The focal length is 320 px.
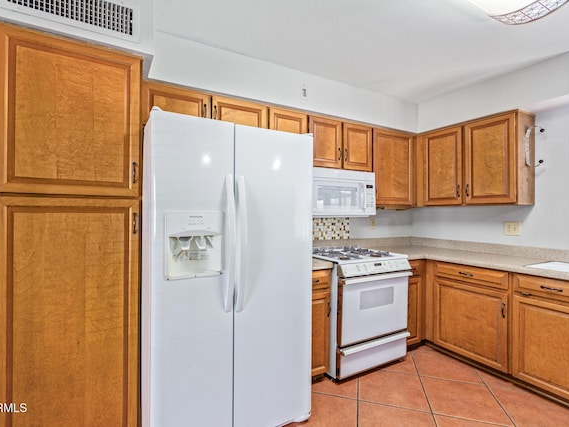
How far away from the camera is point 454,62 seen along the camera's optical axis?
8.07 feet

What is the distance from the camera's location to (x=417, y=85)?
291 centimetres

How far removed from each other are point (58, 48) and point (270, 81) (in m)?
1.42

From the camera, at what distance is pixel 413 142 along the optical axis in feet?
11.0

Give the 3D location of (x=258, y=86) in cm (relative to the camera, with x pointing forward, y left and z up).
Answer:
(242, 20, 97)

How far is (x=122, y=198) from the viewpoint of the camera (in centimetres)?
157

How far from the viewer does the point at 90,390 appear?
1.49 metres

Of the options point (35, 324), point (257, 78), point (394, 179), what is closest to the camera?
point (35, 324)

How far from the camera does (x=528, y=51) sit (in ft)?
7.46

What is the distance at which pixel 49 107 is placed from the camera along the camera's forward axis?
141 cm

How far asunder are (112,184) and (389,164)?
8.23 feet

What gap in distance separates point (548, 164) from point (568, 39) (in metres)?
0.94

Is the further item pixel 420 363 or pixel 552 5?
pixel 420 363

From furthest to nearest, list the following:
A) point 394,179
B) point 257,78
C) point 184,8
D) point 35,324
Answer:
point 394,179
point 257,78
point 184,8
point 35,324

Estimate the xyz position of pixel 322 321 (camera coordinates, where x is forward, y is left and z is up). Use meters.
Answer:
(2.31, -0.27, -0.79)

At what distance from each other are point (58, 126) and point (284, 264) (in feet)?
4.25

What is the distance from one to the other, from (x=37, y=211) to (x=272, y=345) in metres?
1.32

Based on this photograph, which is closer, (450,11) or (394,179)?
(450,11)

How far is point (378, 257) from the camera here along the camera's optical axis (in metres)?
2.61

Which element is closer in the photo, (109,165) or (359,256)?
(109,165)

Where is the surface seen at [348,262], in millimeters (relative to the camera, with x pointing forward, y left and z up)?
(2379, -477, -367)

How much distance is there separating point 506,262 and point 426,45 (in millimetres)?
1702

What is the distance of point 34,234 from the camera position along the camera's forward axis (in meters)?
1.38
